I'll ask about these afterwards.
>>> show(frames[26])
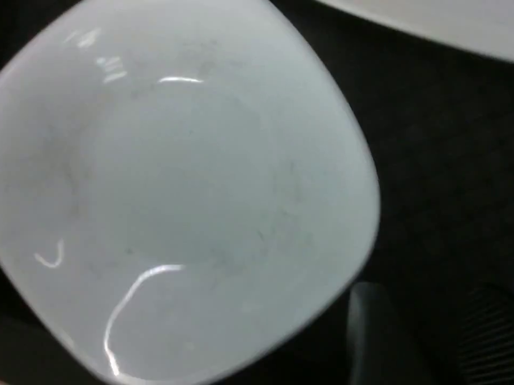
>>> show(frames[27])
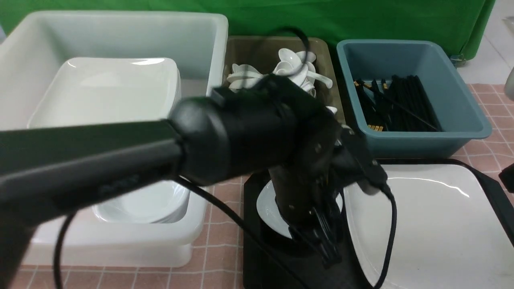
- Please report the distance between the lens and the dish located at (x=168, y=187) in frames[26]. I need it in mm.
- around 190 mm
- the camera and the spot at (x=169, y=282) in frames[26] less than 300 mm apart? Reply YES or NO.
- YES
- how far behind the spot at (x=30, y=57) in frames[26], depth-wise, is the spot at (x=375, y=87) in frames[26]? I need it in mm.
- around 25 mm
